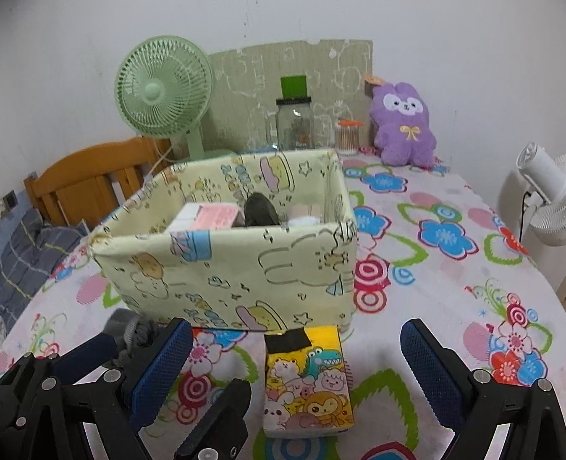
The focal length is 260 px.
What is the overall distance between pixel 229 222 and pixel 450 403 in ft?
0.699

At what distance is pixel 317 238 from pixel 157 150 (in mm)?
682

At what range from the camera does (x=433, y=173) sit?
1.463 ft

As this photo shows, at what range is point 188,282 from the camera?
0.546 feet

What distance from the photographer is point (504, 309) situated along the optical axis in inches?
6.62

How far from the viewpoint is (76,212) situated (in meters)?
0.843

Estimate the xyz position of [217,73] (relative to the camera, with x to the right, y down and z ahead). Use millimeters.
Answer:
(-172, -407, 568)

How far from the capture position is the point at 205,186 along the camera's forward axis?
287 millimetres

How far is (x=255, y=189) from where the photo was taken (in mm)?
285

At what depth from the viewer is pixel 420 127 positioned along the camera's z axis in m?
0.453

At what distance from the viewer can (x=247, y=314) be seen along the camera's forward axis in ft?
0.586

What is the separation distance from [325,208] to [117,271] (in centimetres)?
20.6

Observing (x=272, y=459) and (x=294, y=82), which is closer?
(x=272, y=459)

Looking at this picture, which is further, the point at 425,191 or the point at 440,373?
the point at 425,191

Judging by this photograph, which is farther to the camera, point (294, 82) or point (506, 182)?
point (506, 182)

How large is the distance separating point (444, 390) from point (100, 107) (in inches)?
38.72

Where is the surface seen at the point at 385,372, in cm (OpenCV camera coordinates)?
(7.2, 10.0, 15.2)

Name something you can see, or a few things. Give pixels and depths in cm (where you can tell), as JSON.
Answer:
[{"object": "purple plush toy", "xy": [403, 124], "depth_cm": 45.7}, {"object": "green desk fan", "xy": [164, 95], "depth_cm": 39.5}, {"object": "green lid", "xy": [294, 87], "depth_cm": 45.4}, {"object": "white fan", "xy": [559, 204]}, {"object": "worktop", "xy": [445, 296], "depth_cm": 19.8}, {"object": "pink label", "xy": [210, 216], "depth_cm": 23.6}]
